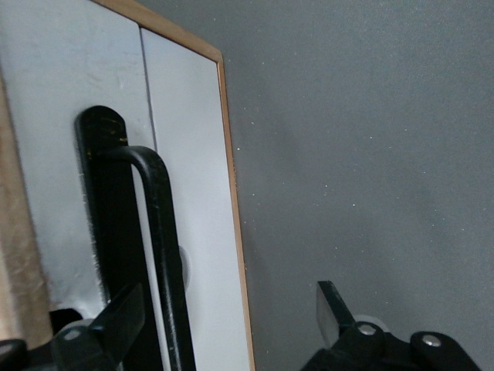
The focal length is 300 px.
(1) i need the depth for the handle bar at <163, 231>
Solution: I'd say 14.2 centimetres.
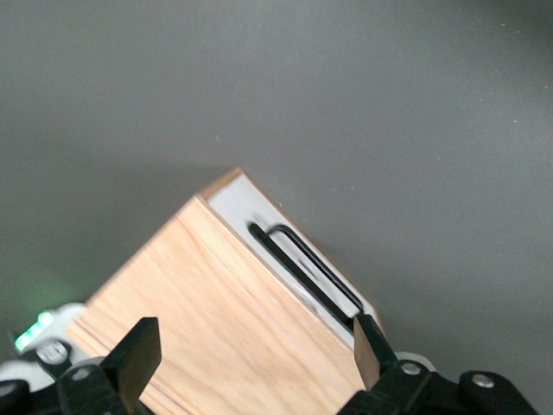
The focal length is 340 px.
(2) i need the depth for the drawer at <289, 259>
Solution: I'd say 41.6 centimetres.
